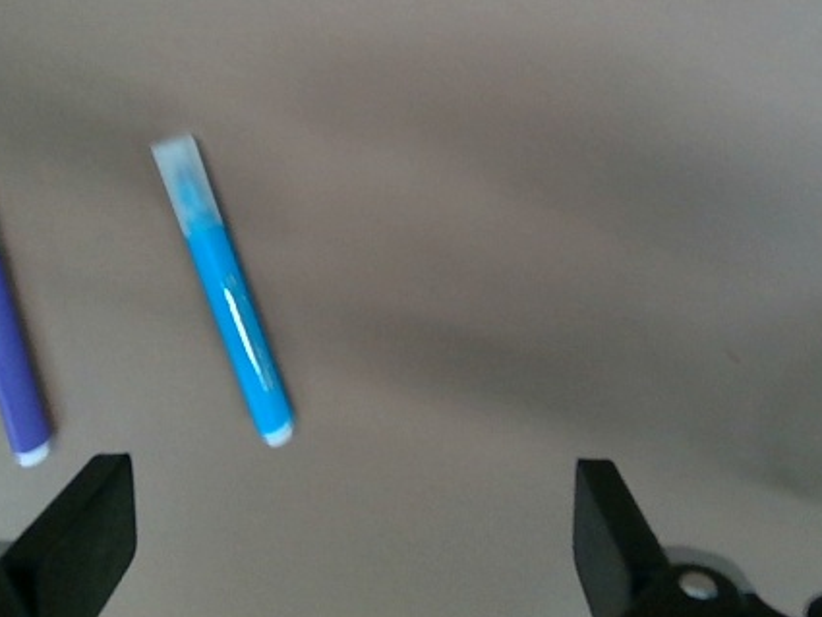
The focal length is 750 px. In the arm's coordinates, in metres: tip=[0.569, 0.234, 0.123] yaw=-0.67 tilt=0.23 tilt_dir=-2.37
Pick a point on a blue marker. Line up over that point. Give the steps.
Blue marker: pixel (178, 157)
Where the gripper would land: (391, 242)
Gap right in the image: about -0.077 m
Gap up in the image: about 0.035 m
Image right, in the arm's axes = (cos(yaw), sin(yaw)) = (cos(-0.67), sin(-0.67)) = (0.784, -0.621)
Image up, in the arm's axes = (-sin(yaw), cos(yaw)) = (0.621, 0.784)
Move = gap right * image right + gap up * image up = -0.077 * (0.784, -0.621) + 0.035 * (0.621, 0.784) = (-0.039, 0.075) m
New position = tip + move = (0.569, 0.234) + (-0.039, 0.075) = (0.530, 0.309) m
Length of the move = sqrt((-0.039)^2 + 0.075^2) = 0.085 m
Already lined up (within 0.02 m)? 0.085 >= 0.02, so no
